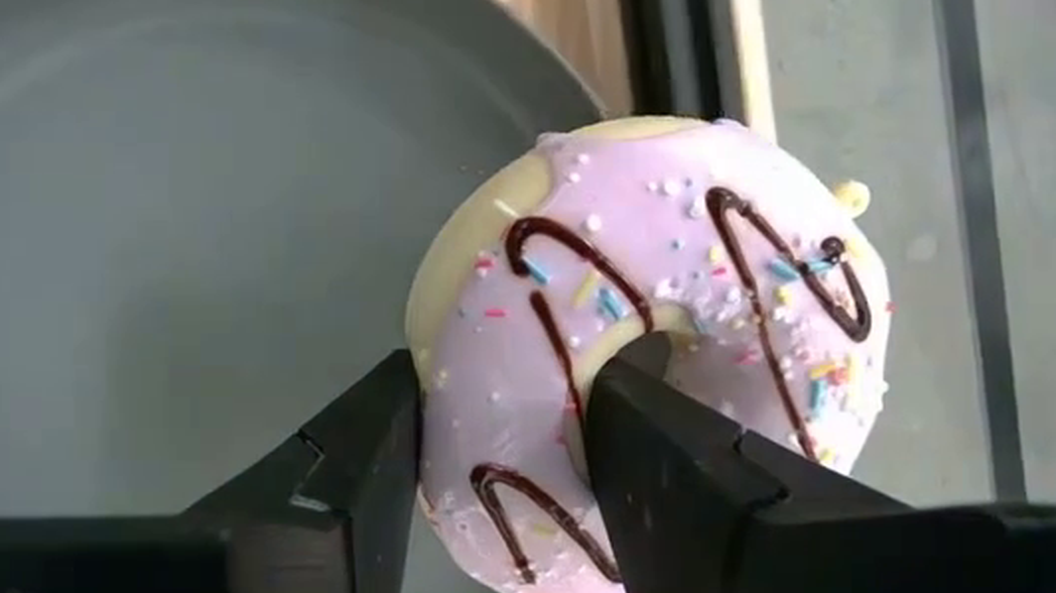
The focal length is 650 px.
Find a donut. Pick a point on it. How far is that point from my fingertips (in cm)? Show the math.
Where the fingertips would meet: at (514, 385), depth ≈ 10.9 cm
Donut: at (656, 227), depth ≈ 8.9 cm
Ahead = object depth - fingertip depth = 8.9 - 10.9 = -2.0 cm
Right of the fingertips ≈ 1.8 cm
Down from the fingertips ≈ -2.5 cm
Total distance = √(ahead² + right² + down²) = √((-2.0)² + 1.8² + (-2.5)²) = 3.7 cm
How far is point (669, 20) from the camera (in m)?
0.150
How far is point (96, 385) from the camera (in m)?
0.144
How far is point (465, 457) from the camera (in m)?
0.091
